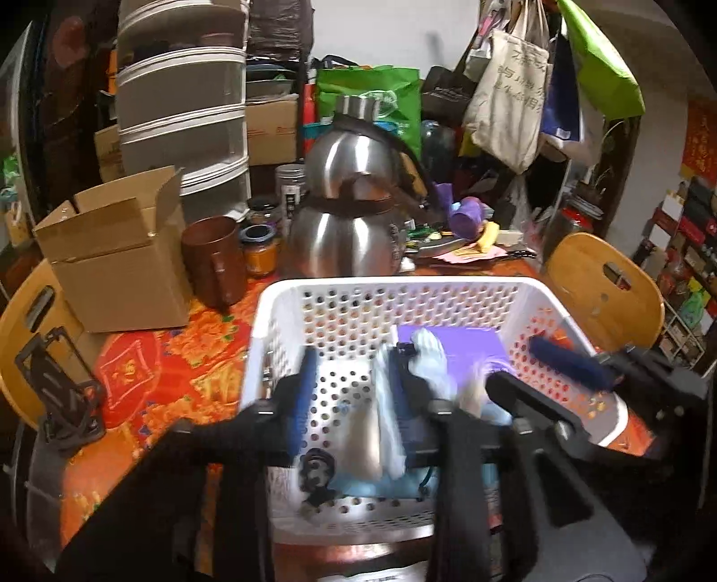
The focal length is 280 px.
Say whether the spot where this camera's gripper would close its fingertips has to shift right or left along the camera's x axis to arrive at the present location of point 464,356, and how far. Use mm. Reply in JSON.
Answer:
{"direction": "right", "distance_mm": 106}

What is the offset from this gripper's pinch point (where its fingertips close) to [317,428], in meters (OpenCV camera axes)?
(-0.032, 0.106, 0.112)

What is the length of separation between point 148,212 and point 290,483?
0.299 meters

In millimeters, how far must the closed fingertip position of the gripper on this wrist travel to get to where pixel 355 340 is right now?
159

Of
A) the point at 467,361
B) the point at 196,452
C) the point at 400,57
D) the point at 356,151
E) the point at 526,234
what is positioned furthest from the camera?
the point at 400,57

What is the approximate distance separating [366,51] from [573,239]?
3.472 ft

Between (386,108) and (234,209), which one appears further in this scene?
(386,108)

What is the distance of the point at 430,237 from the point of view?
49.8 centimetres

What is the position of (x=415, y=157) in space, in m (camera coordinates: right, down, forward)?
(0.076, -0.147, 0.292)

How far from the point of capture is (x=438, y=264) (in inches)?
18.89

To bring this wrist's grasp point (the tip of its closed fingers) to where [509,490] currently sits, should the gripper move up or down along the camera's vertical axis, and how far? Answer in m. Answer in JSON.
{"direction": "down", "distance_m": 0.024}

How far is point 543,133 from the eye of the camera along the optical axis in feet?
1.651

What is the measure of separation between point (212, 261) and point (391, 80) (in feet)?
2.627

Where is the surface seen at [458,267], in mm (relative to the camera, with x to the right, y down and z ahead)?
(201, -32, 485)

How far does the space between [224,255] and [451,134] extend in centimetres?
96.1

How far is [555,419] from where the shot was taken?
82 mm

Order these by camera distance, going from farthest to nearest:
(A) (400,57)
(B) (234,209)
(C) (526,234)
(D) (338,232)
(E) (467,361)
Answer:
(A) (400,57), (C) (526,234), (B) (234,209), (D) (338,232), (E) (467,361)

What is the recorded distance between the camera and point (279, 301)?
230 millimetres

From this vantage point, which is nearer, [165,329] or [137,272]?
[137,272]

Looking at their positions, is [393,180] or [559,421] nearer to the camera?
[559,421]

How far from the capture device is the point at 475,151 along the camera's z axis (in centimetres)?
87.9

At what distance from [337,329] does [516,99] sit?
0.718 m

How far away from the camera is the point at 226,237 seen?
32.1 centimetres

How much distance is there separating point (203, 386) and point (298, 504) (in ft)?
0.572

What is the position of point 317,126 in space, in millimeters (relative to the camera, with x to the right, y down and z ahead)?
(-104, -501, 772)

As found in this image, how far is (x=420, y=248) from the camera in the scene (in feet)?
1.536

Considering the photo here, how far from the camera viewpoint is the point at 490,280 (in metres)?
0.261
